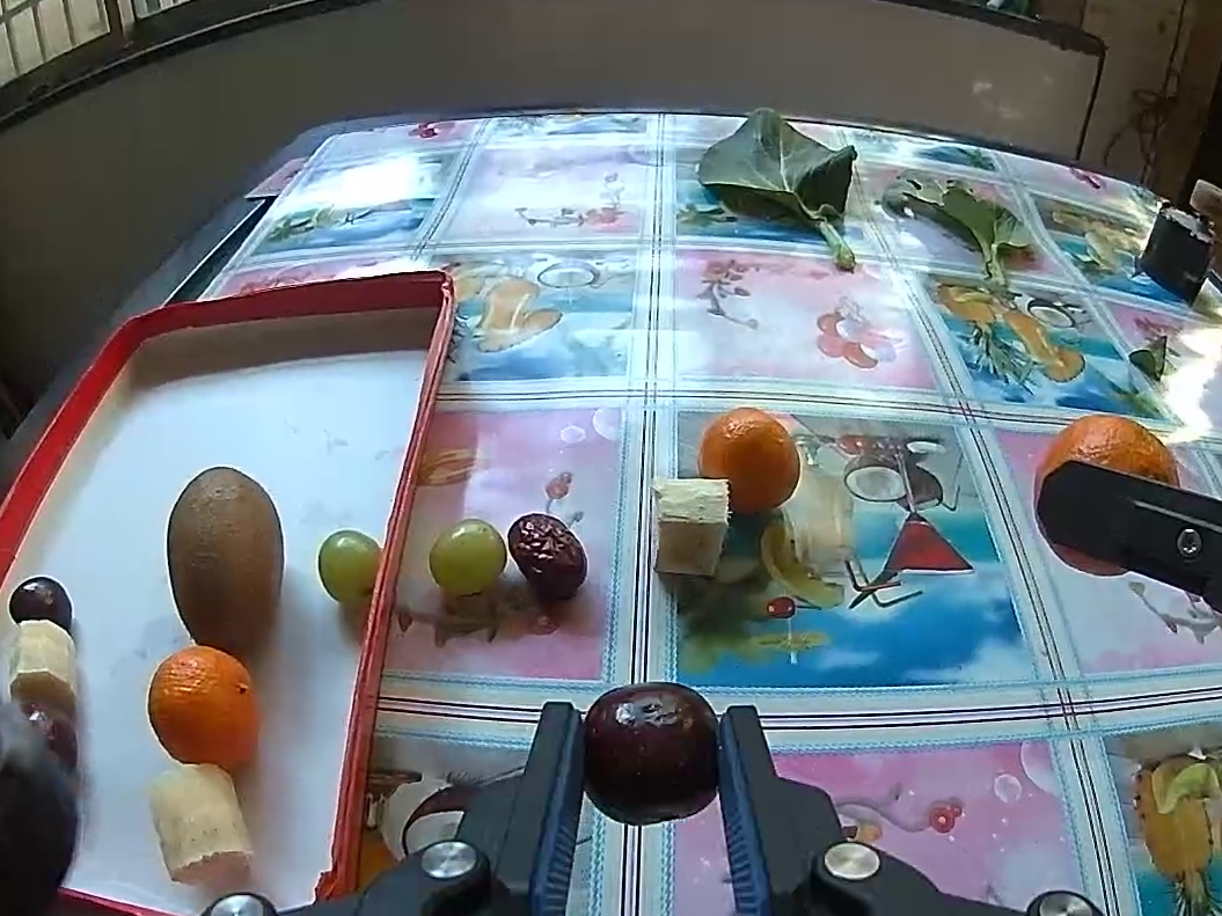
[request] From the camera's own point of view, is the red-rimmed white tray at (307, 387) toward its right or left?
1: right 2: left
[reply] 2
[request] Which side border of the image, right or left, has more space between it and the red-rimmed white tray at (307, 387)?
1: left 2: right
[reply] 2
